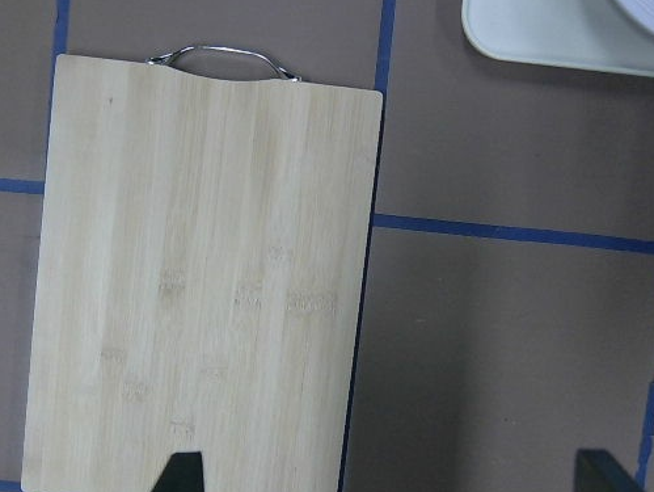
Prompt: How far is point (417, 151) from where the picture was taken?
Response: Around 46.3 cm.

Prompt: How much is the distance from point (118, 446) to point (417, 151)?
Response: Somewhere around 32.2 cm.

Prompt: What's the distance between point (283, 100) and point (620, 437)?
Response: Looks like 37.0 cm.

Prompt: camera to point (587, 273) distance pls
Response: Around 46.7 cm.

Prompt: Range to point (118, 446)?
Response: Its depth is about 46.8 cm.

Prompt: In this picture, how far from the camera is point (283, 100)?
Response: Its depth is about 44.9 cm.

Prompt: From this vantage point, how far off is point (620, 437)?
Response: Point (620, 437) sits about 47.4 cm away.

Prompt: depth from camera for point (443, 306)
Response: Approximately 47.1 cm.

